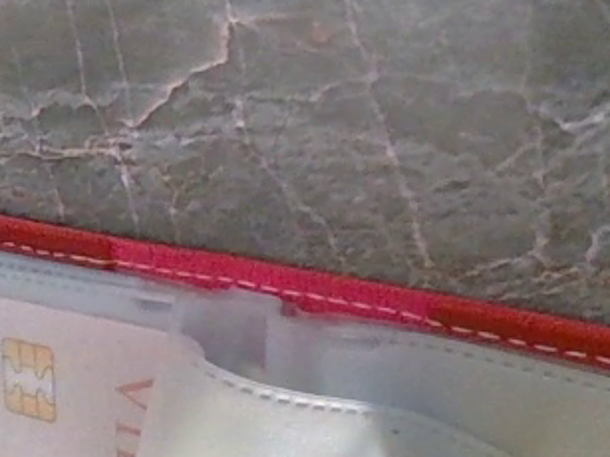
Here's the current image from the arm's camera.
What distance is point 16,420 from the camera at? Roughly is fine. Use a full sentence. The camera sees point 16,420 at a depth of 112 mm.
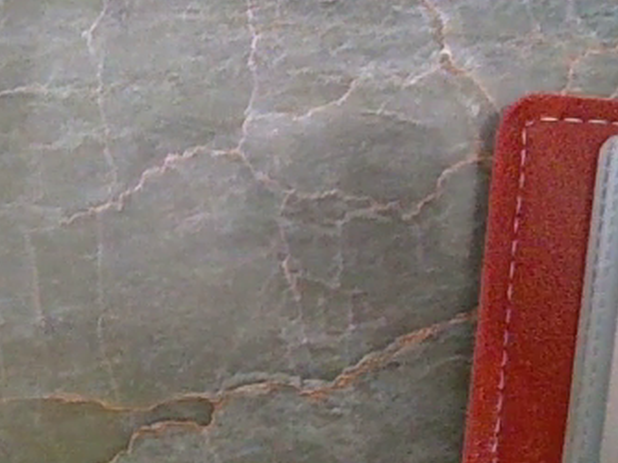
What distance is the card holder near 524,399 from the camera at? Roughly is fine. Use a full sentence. The camera sees the card holder near 524,399 at a depth of 99 mm.
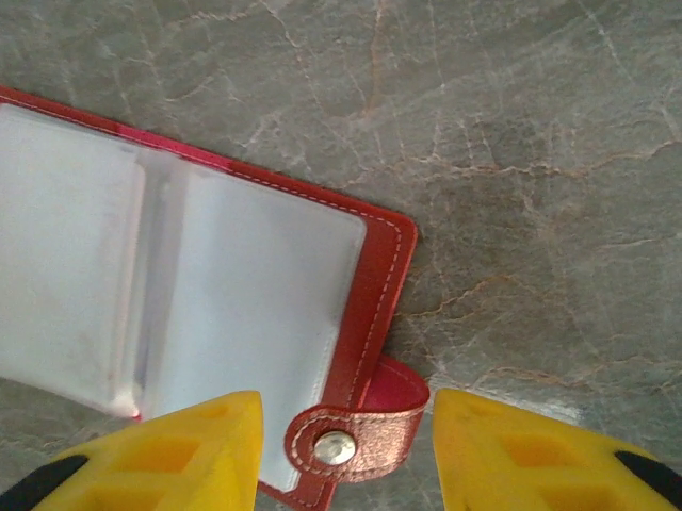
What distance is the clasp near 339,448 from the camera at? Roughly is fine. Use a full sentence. The camera sees the clasp near 339,448 at a depth of 96 mm.
